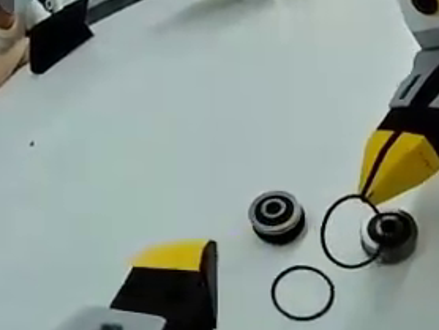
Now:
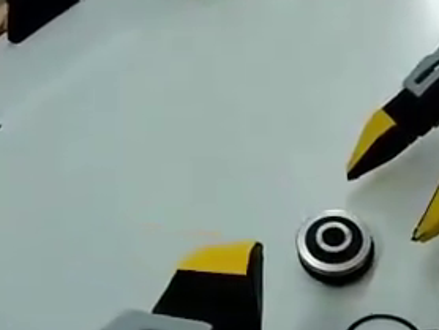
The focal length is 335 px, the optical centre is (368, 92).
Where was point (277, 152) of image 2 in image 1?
[249, 153]
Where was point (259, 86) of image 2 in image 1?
[242, 104]
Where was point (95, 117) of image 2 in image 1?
[114, 133]
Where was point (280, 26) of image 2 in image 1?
[264, 54]
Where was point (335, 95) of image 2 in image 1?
[299, 109]
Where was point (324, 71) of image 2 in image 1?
[294, 91]
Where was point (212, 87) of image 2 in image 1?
[205, 107]
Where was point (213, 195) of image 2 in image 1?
[201, 184]
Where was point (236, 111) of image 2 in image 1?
[222, 124]
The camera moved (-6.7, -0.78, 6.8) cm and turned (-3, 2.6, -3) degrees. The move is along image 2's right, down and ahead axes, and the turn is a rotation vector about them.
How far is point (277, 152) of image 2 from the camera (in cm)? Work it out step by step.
Same point in image 1: (249, 153)
Lens distortion: too large to triangulate
Depth ≈ 24.8 cm
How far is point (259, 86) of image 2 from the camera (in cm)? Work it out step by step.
Same point in image 1: (242, 104)
Lens distortion: too large to triangulate
Depth ≈ 31.9 cm
